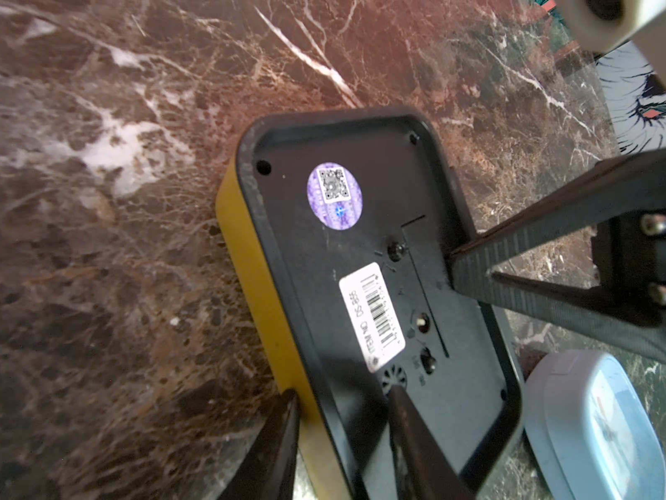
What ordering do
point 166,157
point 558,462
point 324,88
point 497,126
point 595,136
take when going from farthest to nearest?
point 595,136 → point 497,126 → point 558,462 → point 324,88 → point 166,157

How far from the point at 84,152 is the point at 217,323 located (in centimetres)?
7.0

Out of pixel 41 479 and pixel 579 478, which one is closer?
pixel 41 479

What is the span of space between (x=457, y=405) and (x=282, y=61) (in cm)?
16.9

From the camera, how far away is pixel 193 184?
0.11m

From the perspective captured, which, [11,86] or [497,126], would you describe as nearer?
[11,86]

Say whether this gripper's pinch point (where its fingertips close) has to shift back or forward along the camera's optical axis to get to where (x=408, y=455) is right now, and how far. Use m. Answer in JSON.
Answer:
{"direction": "back", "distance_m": 0.027}

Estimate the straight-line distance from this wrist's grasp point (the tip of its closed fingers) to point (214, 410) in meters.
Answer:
0.05

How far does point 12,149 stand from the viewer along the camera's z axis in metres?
0.09

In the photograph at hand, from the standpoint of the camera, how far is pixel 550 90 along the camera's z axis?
0.35 m

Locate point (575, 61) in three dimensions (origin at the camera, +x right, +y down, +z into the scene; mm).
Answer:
(393, -285, 433)

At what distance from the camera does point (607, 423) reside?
185mm

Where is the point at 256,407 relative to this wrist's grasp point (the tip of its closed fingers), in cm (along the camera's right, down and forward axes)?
(-3.2, 0.9, 1.4)

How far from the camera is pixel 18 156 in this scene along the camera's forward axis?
0.09 m

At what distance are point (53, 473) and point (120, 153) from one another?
9.2cm

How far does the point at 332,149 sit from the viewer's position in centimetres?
10.8

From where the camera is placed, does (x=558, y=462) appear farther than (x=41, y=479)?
Yes

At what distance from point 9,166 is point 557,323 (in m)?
0.19

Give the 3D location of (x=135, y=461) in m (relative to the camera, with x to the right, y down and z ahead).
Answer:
(-0.061, 0.061, 0.090)

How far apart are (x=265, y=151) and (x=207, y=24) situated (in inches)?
3.08

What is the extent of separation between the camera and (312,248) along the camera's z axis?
3.79 inches

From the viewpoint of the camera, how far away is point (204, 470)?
0.10m

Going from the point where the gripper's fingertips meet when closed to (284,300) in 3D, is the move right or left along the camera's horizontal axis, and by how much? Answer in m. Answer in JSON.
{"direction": "left", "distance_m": 0.017}

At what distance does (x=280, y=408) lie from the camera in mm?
84

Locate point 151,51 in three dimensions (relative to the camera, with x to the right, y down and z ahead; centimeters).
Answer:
(-7.2, -7.4, 11.1)

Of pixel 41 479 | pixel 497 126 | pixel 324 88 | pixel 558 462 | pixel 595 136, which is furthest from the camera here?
pixel 595 136
